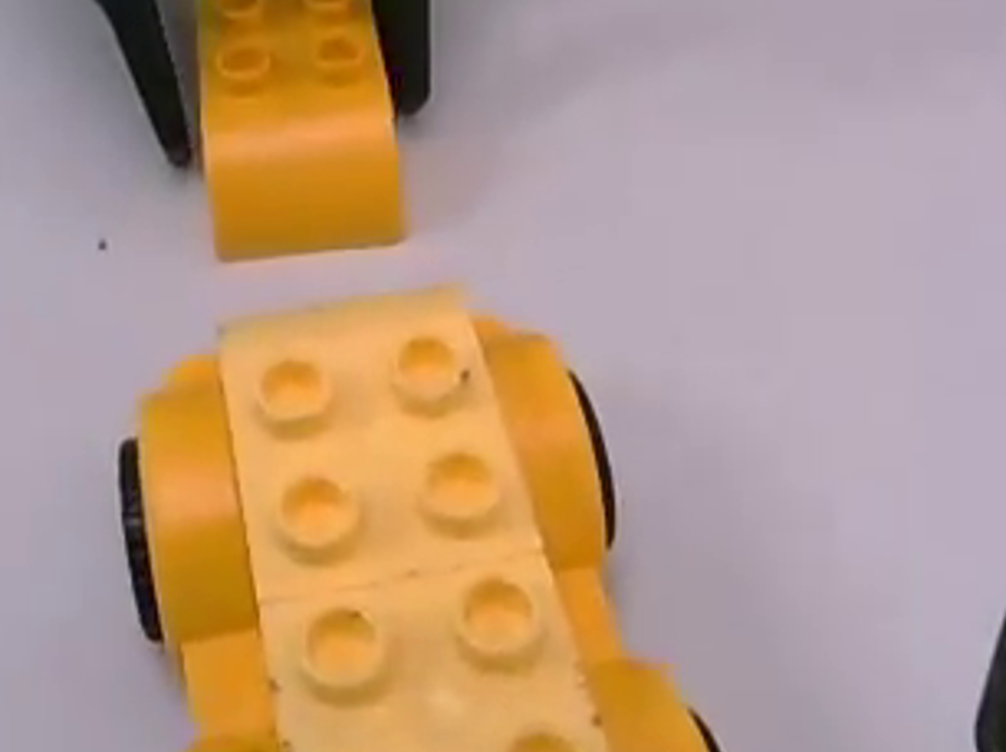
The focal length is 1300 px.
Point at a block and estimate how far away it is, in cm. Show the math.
Position in the image: (297, 116)
Edge pixels: (203, 124), (389, 105)
Size in the image = √((389 − 203)² + (124 − 105)²) = 187 px
True size ≈ 3.1 cm
Depth = focal length × true size ÷ size in the image = 1300 × 3.1 ÷ 187 = 21.6 cm
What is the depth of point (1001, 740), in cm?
9.2
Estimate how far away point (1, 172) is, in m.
0.234
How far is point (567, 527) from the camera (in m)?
0.156
